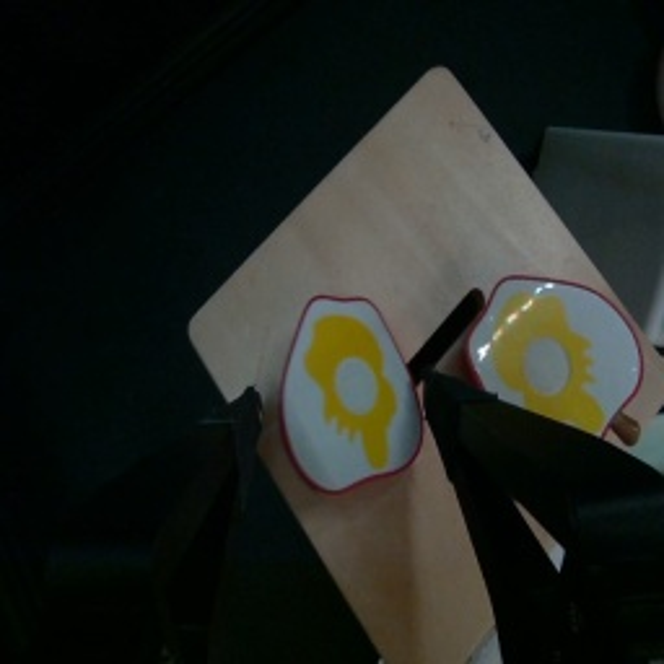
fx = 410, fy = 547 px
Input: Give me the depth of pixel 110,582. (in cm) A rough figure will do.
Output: about 7 cm
